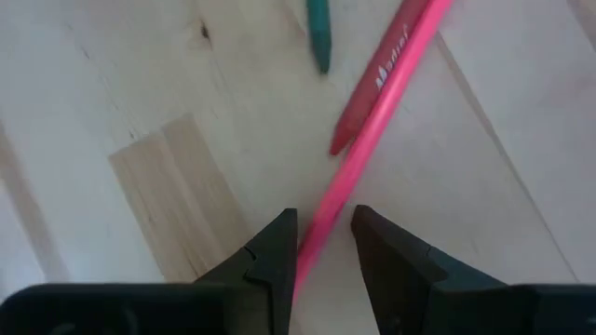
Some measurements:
Q: distance left right from fingers to the red pencil at (x=367, y=91)?
A: right 1.1 cm
Q: To point the jaws dead-on at the green pen, how much should they move horizontally and vertically in the gripper frame?
A: left 0.3 cm, then up 6.2 cm
Q: What lateral offset separates the thin pink pencil at (x=346, y=177) from the gripper's fingertips?
A: right 0.5 cm
